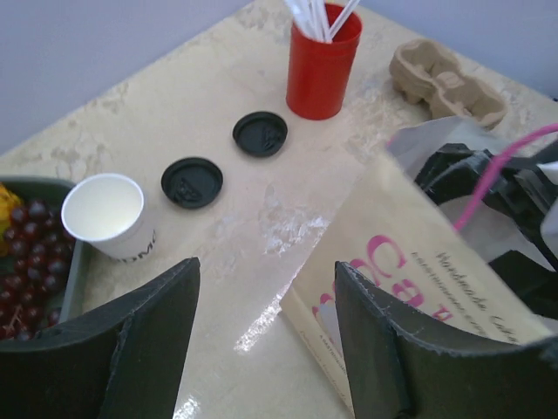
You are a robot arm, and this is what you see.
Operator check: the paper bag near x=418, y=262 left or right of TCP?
right
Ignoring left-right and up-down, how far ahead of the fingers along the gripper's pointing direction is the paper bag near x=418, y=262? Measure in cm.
2.4
